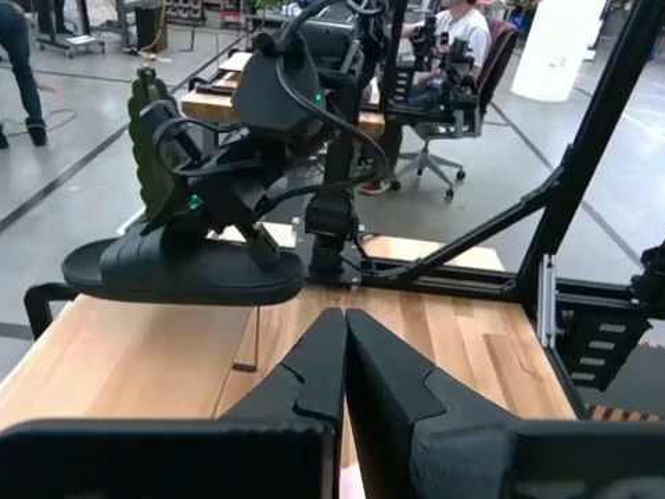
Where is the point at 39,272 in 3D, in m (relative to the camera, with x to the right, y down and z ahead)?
(-1.411, 0.110, 2.078)

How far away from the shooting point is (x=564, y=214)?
735 mm

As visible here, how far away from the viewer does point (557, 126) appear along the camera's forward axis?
4860 millimetres

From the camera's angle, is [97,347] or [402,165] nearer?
[97,347]

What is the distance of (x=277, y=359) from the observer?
0.66 m

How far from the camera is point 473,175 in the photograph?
11.450 ft

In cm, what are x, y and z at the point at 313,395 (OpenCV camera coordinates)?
(-0.3, 2.1, 6.3)

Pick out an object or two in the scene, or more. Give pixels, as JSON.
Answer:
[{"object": "black slide", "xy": [183, 270]}]

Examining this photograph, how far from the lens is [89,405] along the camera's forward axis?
0.55 m

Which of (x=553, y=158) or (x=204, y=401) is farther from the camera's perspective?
(x=553, y=158)

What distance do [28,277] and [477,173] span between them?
9.966 ft

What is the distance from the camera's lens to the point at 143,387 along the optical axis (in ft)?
1.91

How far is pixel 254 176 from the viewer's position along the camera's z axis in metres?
0.42

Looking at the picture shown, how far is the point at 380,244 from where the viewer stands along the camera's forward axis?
0.95 meters

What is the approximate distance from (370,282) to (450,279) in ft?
0.51

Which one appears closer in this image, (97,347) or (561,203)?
(97,347)

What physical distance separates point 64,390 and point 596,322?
0.88 m

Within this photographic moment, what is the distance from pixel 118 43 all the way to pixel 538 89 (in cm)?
532.5
